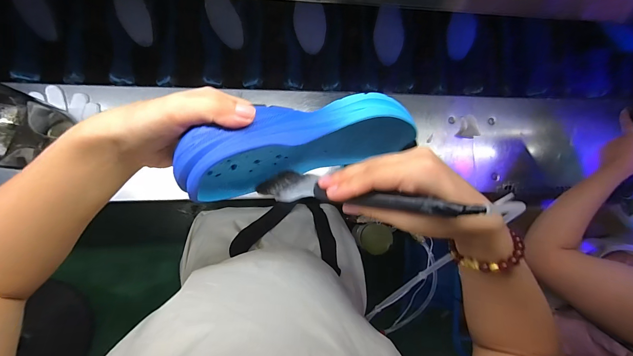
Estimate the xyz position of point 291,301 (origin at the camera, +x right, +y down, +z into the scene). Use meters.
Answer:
(-0.020, 0.097, 0.228)

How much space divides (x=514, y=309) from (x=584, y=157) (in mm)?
726

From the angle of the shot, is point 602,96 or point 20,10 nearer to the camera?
point 20,10

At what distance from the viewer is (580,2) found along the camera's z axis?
58.9 centimetres

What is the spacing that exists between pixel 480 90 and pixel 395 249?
491 mm

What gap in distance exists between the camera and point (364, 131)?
31.7 centimetres

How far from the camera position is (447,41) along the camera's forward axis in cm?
74.6

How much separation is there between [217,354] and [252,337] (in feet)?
0.071

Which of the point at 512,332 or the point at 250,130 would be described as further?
the point at 512,332

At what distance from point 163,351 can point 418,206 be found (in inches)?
7.35

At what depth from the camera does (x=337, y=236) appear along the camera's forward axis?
21.62 inches

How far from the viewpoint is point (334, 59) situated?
2.362ft

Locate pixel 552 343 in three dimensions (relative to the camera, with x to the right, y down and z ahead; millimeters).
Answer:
(215, 152, 266)

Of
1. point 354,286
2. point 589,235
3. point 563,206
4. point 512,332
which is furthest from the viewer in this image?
point 589,235

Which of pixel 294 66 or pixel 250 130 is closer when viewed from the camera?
pixel 250 130

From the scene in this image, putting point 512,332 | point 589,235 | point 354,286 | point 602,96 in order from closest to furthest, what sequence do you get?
point 512,332
point 354,286
point 602,96
point 589,235

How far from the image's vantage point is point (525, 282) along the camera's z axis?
25.6 centimetres

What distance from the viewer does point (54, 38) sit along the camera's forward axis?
0.634 m

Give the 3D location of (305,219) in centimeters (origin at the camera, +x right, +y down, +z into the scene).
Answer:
(-2.1, 8.2, 57.6)

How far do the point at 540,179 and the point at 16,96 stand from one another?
111.7 cm

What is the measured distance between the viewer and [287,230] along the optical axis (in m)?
0.511

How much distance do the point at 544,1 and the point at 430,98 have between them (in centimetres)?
29.6

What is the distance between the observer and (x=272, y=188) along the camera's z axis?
0.259 metres
